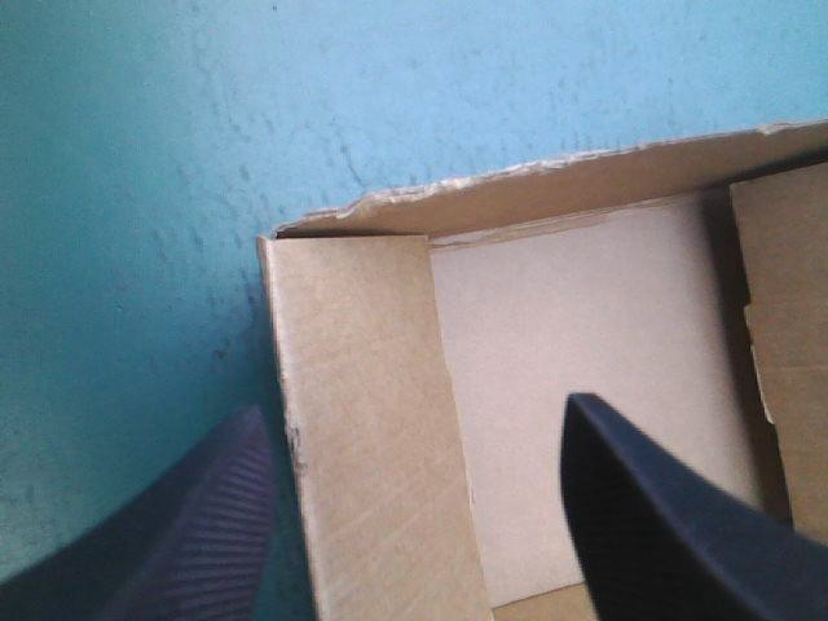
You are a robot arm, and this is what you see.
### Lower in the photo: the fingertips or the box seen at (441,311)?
The fingertips

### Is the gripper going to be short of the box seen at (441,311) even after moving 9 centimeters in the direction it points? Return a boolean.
True

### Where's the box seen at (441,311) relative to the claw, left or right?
Right

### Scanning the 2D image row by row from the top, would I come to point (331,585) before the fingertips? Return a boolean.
False

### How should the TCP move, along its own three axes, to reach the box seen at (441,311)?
Right by 1.6 centimeters, down by 5.0 centimeters, forward by 17.8 centimeters

